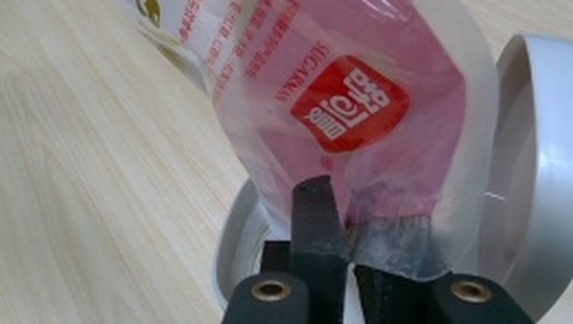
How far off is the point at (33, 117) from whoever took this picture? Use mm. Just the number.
391
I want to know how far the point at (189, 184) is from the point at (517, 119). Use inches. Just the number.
9.2
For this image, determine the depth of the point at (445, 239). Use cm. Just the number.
8.7
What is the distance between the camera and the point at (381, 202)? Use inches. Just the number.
3.8
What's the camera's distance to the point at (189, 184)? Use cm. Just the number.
32.9
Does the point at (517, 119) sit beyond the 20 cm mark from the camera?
no
